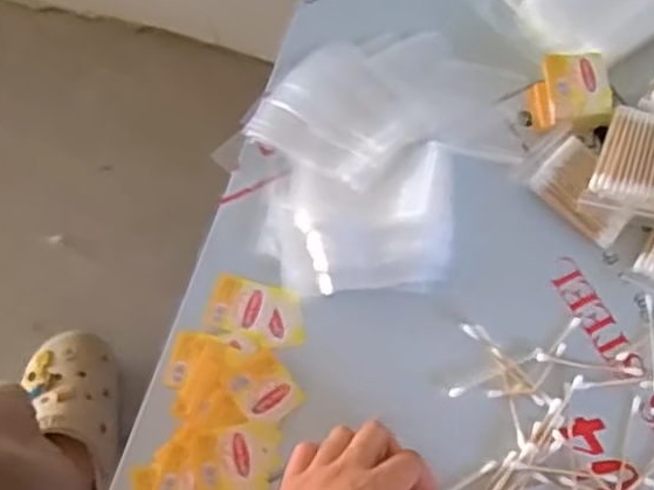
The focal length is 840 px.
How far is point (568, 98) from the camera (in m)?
0.60
